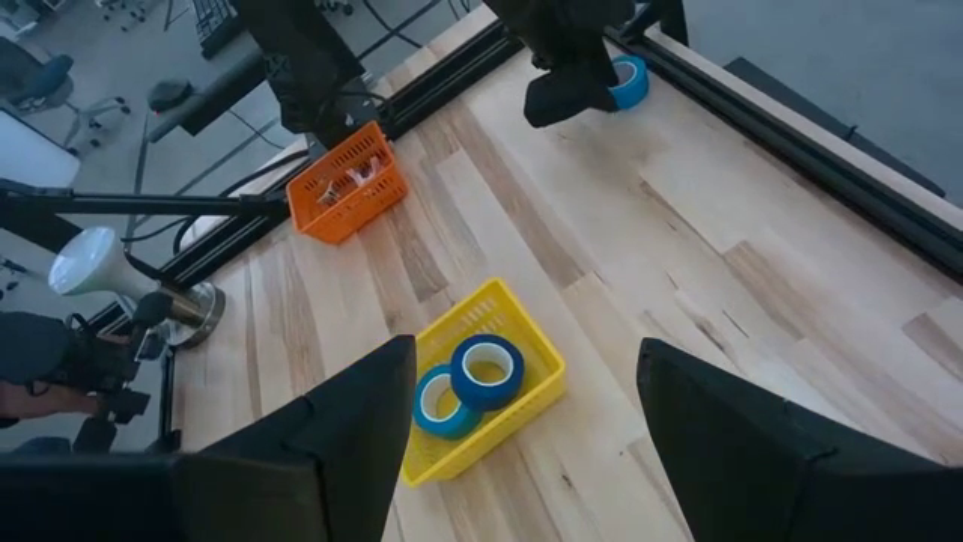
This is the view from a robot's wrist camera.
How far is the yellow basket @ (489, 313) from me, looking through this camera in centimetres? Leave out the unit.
44.4

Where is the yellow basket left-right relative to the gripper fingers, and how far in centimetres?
left: 0.4

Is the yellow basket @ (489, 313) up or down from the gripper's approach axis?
down

